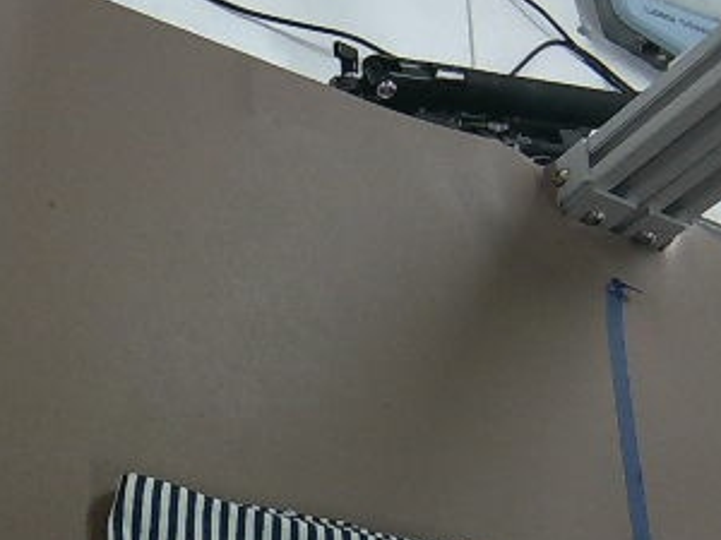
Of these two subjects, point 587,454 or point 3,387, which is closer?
point 3,387

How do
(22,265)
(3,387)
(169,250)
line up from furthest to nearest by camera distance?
1. (169,250)
2. (22,265)
3. (3,387)

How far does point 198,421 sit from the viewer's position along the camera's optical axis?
407 millimetres

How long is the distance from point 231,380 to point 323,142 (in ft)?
0.457

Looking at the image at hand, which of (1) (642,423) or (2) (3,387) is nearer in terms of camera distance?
(2) (3,387)

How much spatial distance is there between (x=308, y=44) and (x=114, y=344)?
0.358 m

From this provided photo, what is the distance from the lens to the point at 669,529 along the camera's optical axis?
0.506 m

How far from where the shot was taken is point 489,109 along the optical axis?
676 millimetres

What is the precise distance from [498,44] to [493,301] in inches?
13.59

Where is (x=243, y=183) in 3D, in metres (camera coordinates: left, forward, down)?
(0.049, 0.478, -0.037)

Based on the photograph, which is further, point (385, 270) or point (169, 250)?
point (385, 270)

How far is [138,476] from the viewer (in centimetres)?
38.1

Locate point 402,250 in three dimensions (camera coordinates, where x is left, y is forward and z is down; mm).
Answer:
(-18, 508, -8)

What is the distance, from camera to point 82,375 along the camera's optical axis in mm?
391

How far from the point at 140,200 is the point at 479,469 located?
0.581 feet

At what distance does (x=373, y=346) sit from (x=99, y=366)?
0.407ft

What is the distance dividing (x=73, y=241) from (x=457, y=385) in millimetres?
175

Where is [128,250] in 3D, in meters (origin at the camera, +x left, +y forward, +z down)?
(0.090, 0.430, -0.008)

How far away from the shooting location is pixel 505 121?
0.685 metres

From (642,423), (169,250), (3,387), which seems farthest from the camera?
(642,423)

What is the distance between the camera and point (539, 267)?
1.803 feet

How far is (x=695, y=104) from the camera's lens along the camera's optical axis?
51.4cm

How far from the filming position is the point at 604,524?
48.7 centimetres
